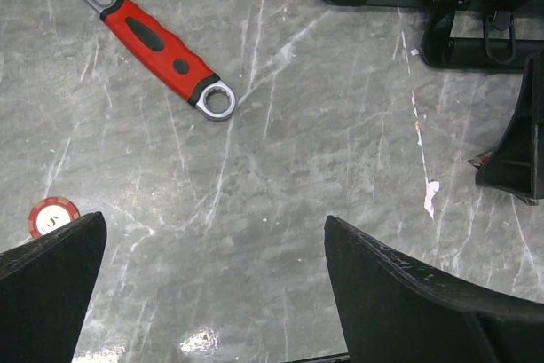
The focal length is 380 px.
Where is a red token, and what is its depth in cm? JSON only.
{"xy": [53, 212], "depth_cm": 30.6}
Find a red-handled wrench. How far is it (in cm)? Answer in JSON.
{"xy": [155, 45], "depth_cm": 31.2}
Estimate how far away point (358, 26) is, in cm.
34.8
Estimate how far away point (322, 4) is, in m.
0.347
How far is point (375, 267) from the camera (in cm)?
9.7
